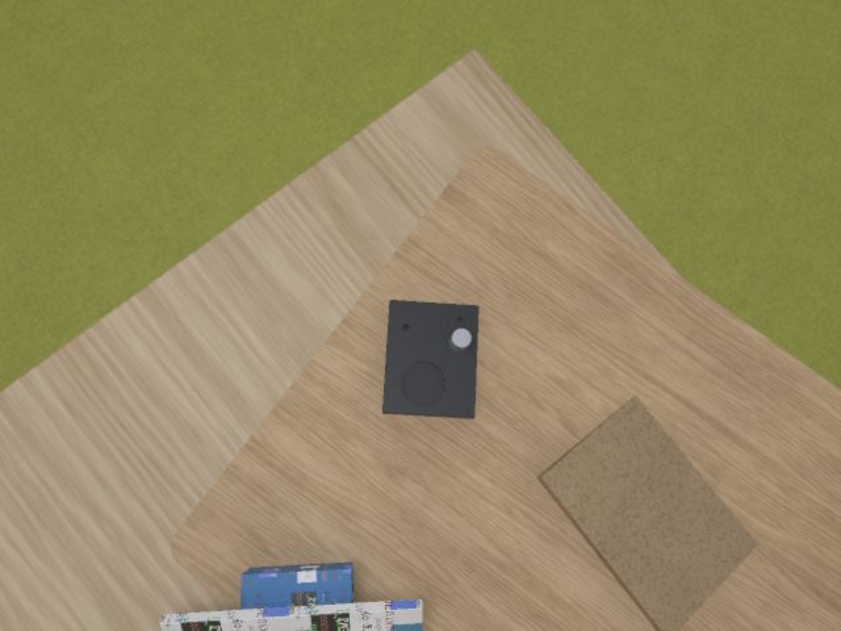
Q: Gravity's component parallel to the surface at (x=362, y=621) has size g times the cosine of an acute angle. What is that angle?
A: about 46 deg
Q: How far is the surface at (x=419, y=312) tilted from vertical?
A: about 90 deg
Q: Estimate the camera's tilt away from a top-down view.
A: about 13 deg
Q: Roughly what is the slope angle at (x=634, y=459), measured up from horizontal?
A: about 10 deg
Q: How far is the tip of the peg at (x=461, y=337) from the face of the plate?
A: about 20 millimetres
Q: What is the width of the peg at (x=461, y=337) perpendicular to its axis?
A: about 15 millimetres
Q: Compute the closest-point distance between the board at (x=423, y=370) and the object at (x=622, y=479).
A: about 67 millimetres
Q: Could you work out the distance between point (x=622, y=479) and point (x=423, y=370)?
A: about 176 millimetres
